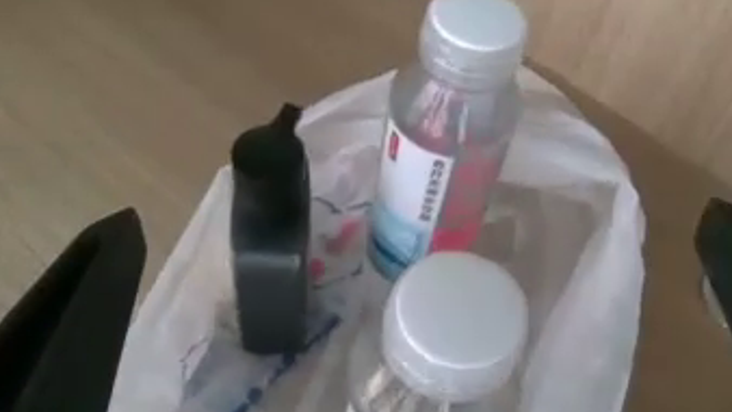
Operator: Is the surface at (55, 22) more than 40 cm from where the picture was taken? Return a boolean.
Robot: True
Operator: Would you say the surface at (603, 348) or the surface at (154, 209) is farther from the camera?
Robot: Of the surface at (603, 348) and the surface at (154, 209), the more remote from the camera is the surface at (154, 209).
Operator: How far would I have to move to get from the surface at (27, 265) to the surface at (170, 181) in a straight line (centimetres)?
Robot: Measured point to point, the surface at (27, 265) and the surface at (170, 181) are 9.8 cm apart.
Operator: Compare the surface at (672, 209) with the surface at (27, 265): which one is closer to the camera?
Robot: Between the surface at (672, 209) and the surface at (27, 265), the one that comes first in depth is the surface at (27, 265).
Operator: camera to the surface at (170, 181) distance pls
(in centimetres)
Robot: The surface at (170, 181) appears at a camera distance of 44.8 cm.
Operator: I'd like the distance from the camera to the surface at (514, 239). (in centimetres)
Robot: Seen from the camera, the surface at (514, 239) lies at a depth of 42.8 cm.
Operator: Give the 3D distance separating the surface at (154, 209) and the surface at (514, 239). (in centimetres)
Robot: The distance separating the surface at (154, 209) and the surface at (514, 239) is roughly 22.0 cm.
